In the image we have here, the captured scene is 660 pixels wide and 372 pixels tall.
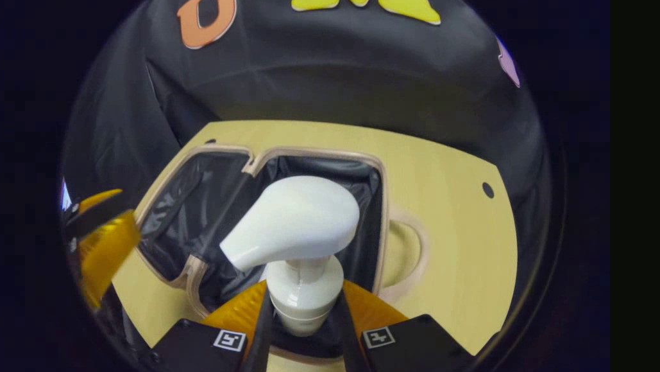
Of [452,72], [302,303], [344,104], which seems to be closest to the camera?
[302,303]

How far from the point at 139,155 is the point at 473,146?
1072 millimetres

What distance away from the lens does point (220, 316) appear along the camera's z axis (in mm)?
75

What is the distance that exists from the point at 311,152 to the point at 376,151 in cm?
19.0

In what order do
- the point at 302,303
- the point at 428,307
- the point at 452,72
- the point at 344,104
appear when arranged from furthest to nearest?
1. the point at 344,104
2. the point at 452,72
3. the point at 428,307
4. the point at 302,303

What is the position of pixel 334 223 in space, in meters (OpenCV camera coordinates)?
(0.002, 0.015, 0.072)

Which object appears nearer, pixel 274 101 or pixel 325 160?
pixel 325 160

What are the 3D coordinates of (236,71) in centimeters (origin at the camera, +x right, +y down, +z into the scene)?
(-23.9, -35.6, 42.3)

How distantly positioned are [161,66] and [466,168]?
1.001 meters

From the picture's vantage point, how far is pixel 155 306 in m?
0.206

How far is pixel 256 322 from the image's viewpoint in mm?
77

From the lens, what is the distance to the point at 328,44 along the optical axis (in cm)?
35.0

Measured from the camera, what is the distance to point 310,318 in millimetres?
103

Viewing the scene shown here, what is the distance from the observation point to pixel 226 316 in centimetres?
7.7

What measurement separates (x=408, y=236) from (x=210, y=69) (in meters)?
0.678

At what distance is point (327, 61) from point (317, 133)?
0.704 feet

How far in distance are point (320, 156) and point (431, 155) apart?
299 millimetres

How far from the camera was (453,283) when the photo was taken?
253 millimetres

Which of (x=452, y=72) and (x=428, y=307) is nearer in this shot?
(x=428, y=307)

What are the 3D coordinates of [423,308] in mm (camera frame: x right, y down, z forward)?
(151, 205, 232)

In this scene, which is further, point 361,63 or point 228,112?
point 228,112

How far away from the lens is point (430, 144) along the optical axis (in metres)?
0.504

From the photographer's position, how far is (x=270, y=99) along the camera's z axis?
49.5cm
